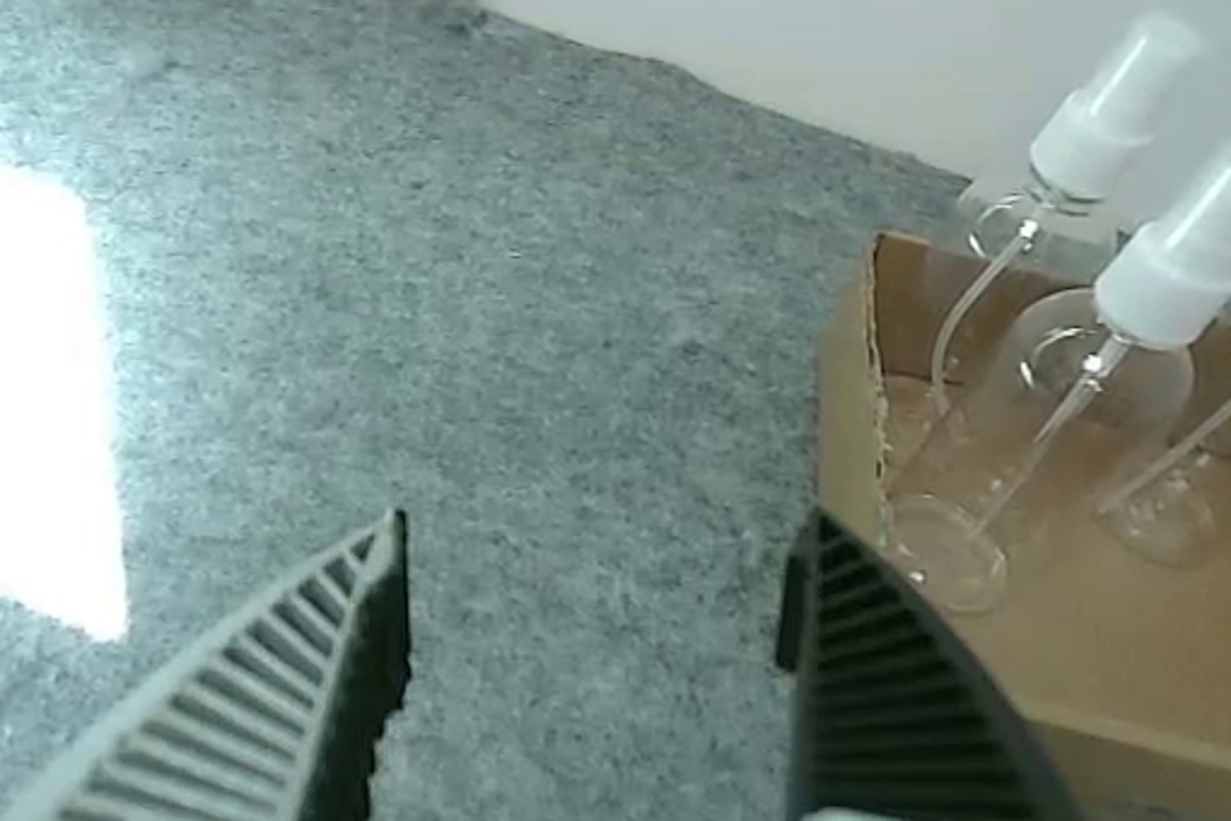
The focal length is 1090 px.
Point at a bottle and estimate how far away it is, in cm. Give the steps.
Location: (1094, 368)
Endpoints: (1030, 307), (1163, 440)
Span in the image = √((1163 - 1030)² + (440 - 307)²) = 188 px
Actual span ≈ 4.5 cm
Depth = focal length · actual span / span in the image = 1090 · 4.5 / 188 = 26.1 cm
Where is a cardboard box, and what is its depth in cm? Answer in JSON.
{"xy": [1152, 677], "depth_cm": 30.8}
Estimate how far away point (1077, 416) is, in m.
0.258
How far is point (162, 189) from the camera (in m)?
0.386
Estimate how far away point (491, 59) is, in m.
0.477
